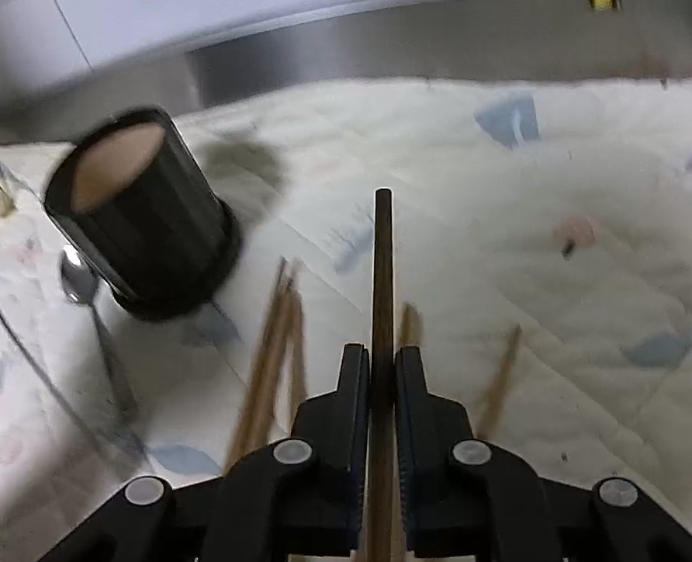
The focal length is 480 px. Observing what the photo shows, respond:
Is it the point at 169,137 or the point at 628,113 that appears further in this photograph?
the point at 628,113

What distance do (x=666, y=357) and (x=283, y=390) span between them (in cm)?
21.8

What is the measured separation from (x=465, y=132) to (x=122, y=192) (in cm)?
23.9

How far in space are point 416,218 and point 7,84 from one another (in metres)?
0.468

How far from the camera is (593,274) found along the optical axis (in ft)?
0.850

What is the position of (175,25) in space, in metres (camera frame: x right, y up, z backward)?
(-0.150, 0.213, -0.345)

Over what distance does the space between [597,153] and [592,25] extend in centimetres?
9.9

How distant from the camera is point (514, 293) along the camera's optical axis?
269 mm

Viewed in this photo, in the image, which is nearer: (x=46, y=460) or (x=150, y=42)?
(x=46, y=460)

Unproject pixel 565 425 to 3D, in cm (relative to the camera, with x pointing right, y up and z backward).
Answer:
(11.0, -7.6, -21.7)

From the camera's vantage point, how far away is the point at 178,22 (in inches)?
13.49

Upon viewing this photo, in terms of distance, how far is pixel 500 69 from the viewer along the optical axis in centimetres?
32.6

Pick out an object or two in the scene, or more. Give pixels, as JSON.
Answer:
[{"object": "dark chopstick", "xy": [383, 270]}]

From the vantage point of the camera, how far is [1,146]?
0.433 metres

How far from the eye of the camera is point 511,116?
0.315 m

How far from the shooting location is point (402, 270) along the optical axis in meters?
0.298

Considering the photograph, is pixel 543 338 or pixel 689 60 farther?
pixel 689 60

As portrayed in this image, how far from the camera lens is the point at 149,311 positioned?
1.049 feet
